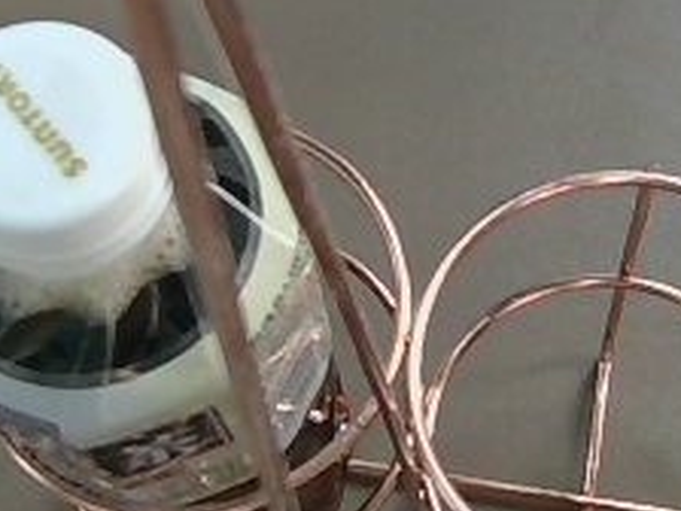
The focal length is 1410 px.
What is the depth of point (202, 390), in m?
0.220
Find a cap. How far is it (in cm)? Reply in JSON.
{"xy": [41, 159], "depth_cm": 18.5}
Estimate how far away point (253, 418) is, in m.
0.150
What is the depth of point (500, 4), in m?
0.439
